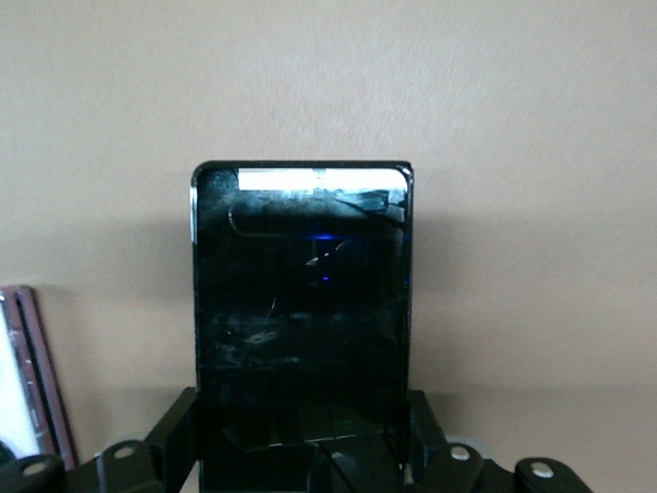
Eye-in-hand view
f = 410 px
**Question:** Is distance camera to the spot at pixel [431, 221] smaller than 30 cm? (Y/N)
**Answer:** Y

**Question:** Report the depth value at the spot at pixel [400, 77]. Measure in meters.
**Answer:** 0.138 m

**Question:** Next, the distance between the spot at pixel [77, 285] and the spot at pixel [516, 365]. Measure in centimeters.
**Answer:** 16.7 cm

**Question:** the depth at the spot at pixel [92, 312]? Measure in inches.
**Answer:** 6.1 in

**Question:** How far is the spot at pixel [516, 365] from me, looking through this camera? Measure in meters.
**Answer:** 0.152 m

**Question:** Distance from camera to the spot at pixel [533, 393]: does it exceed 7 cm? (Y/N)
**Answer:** Y

